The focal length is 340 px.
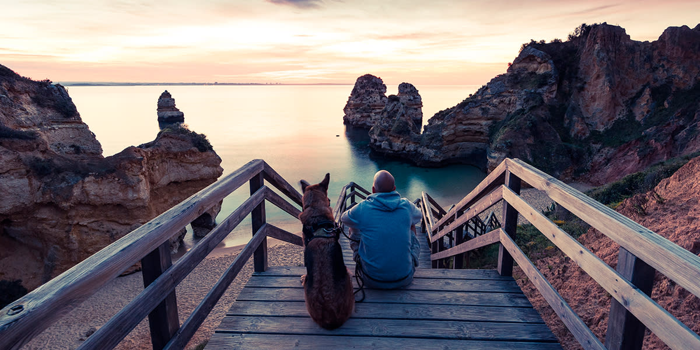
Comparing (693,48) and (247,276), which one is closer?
(247,276)

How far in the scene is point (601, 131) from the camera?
27.0 m

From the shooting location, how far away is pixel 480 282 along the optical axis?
3594 millimetres

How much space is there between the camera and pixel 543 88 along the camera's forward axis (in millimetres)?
30109

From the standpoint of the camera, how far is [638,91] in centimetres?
2666

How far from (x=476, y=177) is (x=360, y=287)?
1255 inches

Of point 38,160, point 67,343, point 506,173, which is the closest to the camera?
point 506,173

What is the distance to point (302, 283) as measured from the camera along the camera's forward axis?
3557mm

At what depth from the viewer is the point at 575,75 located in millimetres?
30234

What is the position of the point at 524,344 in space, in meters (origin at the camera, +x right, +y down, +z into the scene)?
(1.34, 1.30, 2.61)

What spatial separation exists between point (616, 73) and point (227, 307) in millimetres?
32716

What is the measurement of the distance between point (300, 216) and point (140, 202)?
14267mm

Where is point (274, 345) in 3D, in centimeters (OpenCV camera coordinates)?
(-58, 131, 261)

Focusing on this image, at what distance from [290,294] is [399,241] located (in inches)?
47.1

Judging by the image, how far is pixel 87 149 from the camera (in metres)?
16.3

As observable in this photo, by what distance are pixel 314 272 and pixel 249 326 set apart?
0.72m

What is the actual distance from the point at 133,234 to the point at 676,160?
59.6 ft

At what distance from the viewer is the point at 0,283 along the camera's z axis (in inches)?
485

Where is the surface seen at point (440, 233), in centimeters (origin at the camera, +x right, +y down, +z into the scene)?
(169, 109, 638)

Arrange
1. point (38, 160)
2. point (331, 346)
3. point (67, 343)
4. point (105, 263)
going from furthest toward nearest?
point (38, 160)
point (67, 343)
point (331, 346)
point (105, 263)

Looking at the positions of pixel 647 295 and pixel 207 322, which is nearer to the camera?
pixel 647 295

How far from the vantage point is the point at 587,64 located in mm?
29203

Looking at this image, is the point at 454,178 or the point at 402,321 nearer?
the point at 402,321
